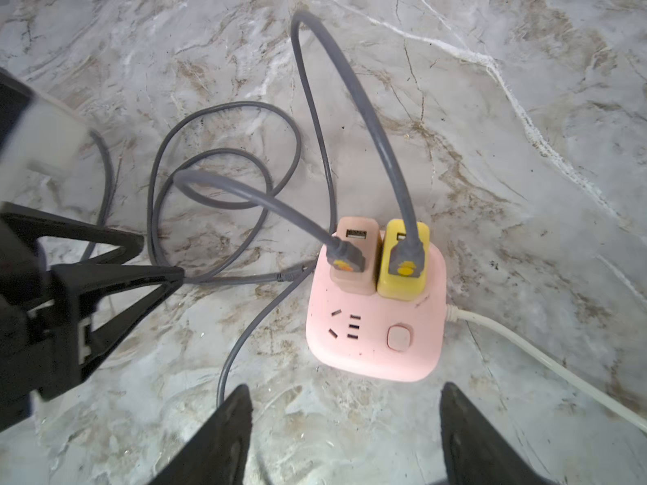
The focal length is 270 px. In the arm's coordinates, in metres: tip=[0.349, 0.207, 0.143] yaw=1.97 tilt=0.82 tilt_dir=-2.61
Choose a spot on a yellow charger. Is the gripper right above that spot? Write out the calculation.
Yellow charger: at (402, 287)
Where the gripper would land: (367, 374)
Error right in the image ≈ 0.025 m
Error up in the image ≈ 0.046 m
Image right, in the arm's axes = (cos(yaw), sin(yaw)) = (cos(1.97), sin(1.97)) = (-0.389, 0.921)
Image up, in the arm's axes = (-sin(yaw), cos(yaw)) = (-0.921, -0.389)
Move = error right × image right + error up × image up = 0.025 × (-0.389, 0.921) + 0.046 × (-0.921, -0.389) = (-0.052, 0.005) m
New position = tip + move = (0.349, 0.207) + (-0.052, 0.005) = (0.297, 0.212) m
Distance to move = √((-0.052)² + 0.005²) = 0.052 m
Lined up (within 0.02 m)? 0.052 ≥ 0.02, so no
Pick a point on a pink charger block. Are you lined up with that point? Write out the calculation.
Pink charger block: at (374, 336)
Where the gripper would land: (367, 374)
Error right in the image ≈ 0.006 m
Error up in the image ≈ 0.022 m
Image right, in the arm's axes = (cos(yaw), sin(yaw)) = (cos(1.97), sin(1.97)) = (-0.389, 0.921)
Image up, in the arm's axes = (-sin(yaw), cos(yaw)) = (-0.921, -0.389)
Move = error right × image right + error up × image up = 0.006 × (-0.389, 0.921) + 0.022 × (-0.921, -0.389) = (-0.023, -0.003) m
New position = tip + move = (0.349, 0.207) + (-0.023, -0.003) = (0.326, 0.204) m
Distance to move = √((-0.023)² + (-0.003)²) = 0.023 m
Lined up (within 0.02 m)? 0.023 ≥ 0.02, so no
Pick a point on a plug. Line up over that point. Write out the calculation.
Plug: at (358, 229)
Where the gripper would land: (367, 374)
Error right in the image ≈ 0.001 m
Error up in the image ≈ 0.079 m
Image right, in the arm's axes = (cos(yaw), sin(yaw)) = (cos(1.97), sin(1.97)) = (-0.389, 0.921)
Image up, in the arm's axes = (-sin(yaw), cos(yaw)) = (-0.921, -0.389)
Move = error right × image right + error up × image up = 0.001 × (-0.389, 0.921) + 0.079 × (-0.921, -0.389) = (-0.073, -0.030) m
New position = tip + move = (0.349, 0.207) + (-0.073, -0.030) = (0.276, 0.177) m
Distance to move = √((-0.073)² + (-0.030)²) = 0.079 m
Lined up already (within 0.02 m)? 0.079 ≥ 0.02, so no
